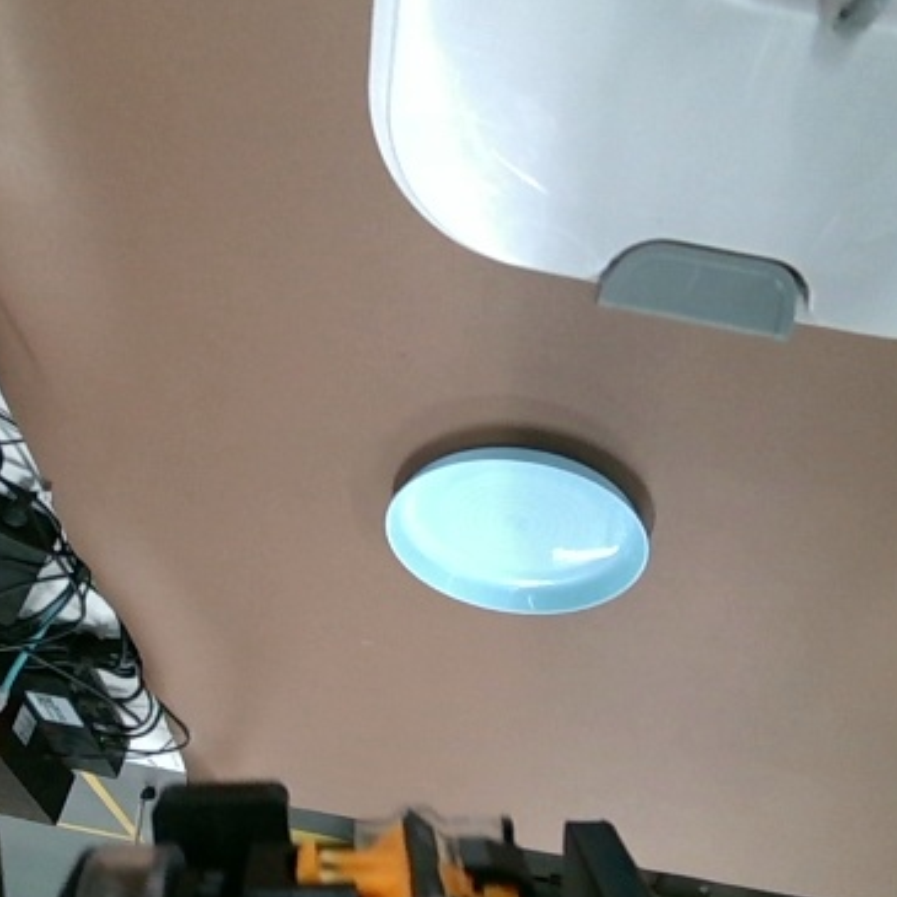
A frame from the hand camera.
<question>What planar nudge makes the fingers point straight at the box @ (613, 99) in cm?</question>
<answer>About 8.9 cm to the right and 16.0 cm up.</answer>
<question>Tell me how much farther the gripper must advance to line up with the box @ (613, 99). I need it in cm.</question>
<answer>Around 12.7 cm to go.</answer>
